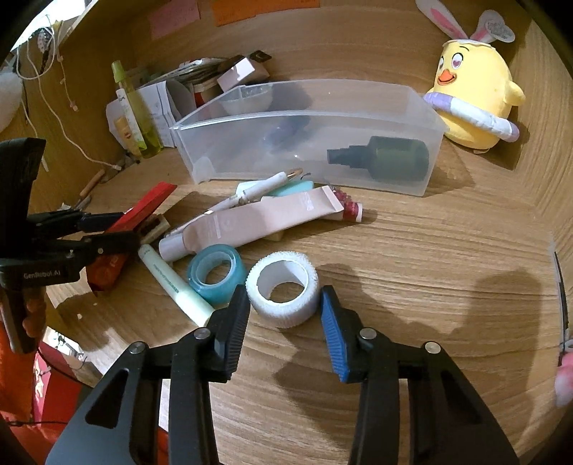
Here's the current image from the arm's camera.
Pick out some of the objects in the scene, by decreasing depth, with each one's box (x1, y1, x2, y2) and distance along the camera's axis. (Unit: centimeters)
1. yellow spray bottle: [112, 60, 163, 158], 30.0 cm
2. small white box: [217, 58, 270, 92], 29.4 cm
3. small white box: [106, 80, 197, 150], 27.7 cm
4. white pen: [165, 168, 303, 237], 18.5 cm
5. pink squeeze tube: [161, 186, 344, 261], 16.3 cm
6. dark green bottle: [327, 136, 429, 183], 15.9 cm
7. clear plastic bin: [172, 79, 447, 196], 14.7 cm
8. teal tape roll: [188, 244, 247, 306], 13.4 cm
9. light green tube: [138, 244, 215, 327], 12.5 cm

